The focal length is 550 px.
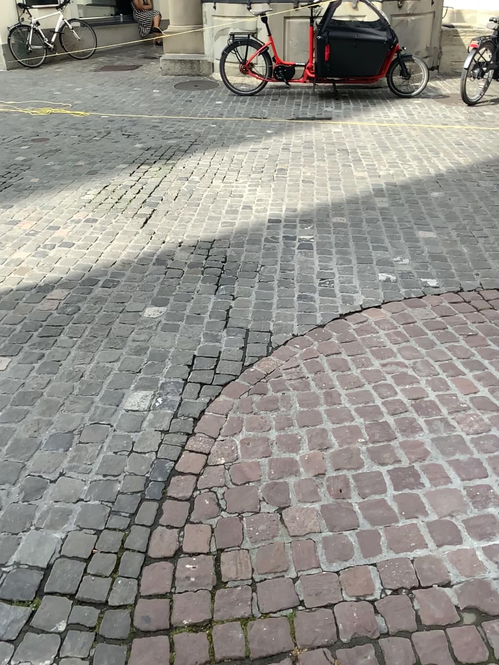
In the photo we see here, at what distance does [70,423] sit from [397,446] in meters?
1.21

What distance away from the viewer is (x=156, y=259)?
3.30m

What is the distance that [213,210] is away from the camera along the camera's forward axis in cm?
395

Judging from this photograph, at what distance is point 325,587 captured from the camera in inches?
59.2

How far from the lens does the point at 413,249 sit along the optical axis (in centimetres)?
339

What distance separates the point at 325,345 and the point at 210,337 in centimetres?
53

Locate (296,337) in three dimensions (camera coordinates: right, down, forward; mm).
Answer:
(224, 58, 2580)

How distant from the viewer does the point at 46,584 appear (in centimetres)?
154

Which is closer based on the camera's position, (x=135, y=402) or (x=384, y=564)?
(x=384, y=564)

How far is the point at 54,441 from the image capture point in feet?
6.61

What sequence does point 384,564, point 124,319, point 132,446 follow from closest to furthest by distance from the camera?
point 384,564, point 132,446, point 124,319

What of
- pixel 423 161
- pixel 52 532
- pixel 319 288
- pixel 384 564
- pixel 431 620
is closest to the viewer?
pixel 431 620

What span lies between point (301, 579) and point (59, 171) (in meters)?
4.24

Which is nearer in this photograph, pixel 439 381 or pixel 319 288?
pixel 439 381

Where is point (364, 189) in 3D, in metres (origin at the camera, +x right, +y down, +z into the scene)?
(0.90, -1.06, 4.30)

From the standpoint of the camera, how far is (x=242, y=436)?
6.63ft

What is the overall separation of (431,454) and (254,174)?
329cm

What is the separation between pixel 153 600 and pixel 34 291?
1.98m

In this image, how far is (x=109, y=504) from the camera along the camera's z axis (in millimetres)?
1771

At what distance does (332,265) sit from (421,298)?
22.3 inches

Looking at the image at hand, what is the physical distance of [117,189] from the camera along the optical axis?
172 inches

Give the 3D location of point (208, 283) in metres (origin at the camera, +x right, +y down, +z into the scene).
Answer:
(-0.22, -0.23, 3.05)
